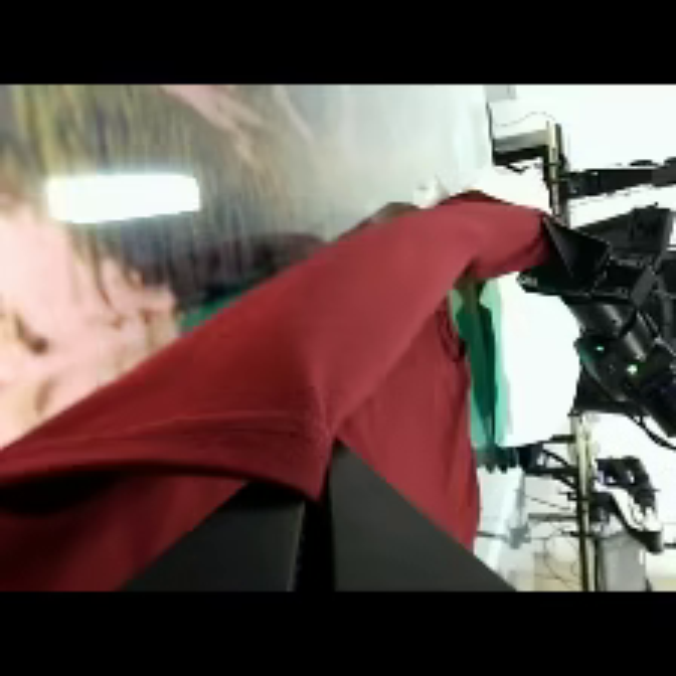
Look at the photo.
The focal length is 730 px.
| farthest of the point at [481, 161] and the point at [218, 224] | the point at [481, 161] |
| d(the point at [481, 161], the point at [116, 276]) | 924 mm |
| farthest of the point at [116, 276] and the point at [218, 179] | the point at [218, 179] |
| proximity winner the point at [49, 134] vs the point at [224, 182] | the point at [49, 134] |
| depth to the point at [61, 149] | 273 mm |
